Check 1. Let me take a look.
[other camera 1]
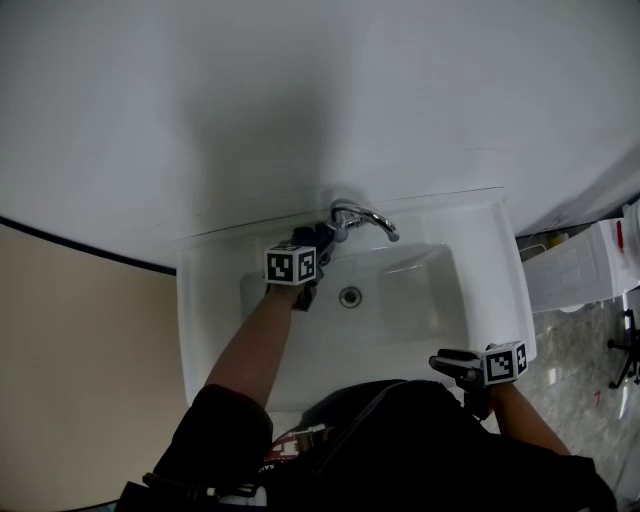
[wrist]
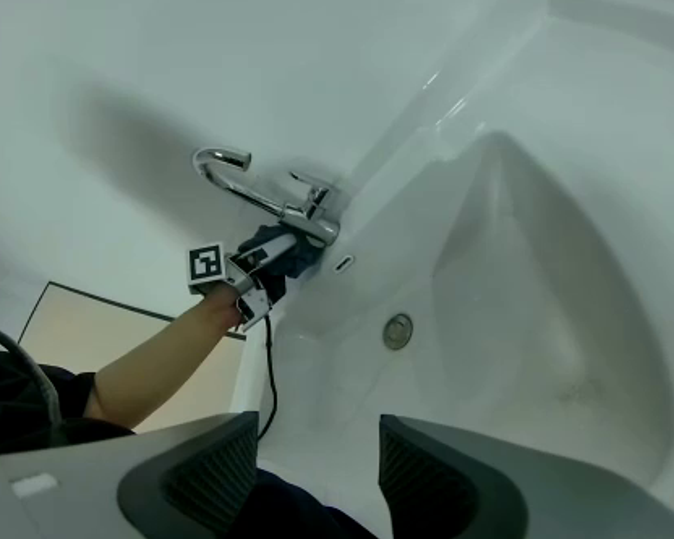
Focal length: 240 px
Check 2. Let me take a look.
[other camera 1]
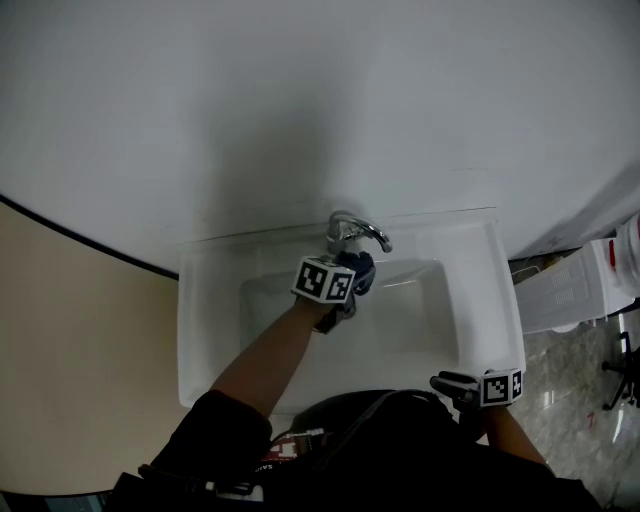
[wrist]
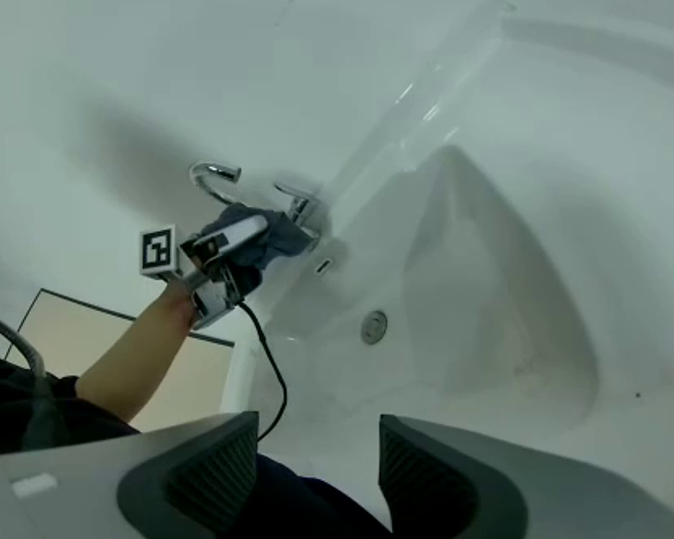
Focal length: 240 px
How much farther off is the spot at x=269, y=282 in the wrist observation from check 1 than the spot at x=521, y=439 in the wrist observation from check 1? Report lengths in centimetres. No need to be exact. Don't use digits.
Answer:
twenty-four centimetres
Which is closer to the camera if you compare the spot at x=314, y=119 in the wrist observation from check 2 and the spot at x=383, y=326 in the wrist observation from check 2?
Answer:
the spot at x=314, y=119 in the wrist observation from check 2
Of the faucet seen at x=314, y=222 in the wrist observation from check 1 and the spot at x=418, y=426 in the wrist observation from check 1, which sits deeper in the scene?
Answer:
the faucet seen at x=314, y=222 in the wrist observation from check 1
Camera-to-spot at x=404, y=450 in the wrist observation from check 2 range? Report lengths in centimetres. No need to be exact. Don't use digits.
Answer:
seven centimetres
